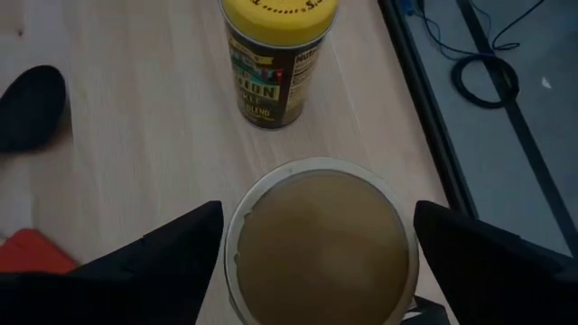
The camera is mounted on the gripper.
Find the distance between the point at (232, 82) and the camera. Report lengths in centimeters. 22.1 centimeters
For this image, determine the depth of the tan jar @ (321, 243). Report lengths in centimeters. 9.6 centimeters
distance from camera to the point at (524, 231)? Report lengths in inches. 46.5 inches
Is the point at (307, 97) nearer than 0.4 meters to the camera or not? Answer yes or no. yes
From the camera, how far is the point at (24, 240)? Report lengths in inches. 12.1 inches
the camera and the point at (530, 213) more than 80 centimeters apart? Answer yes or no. yes
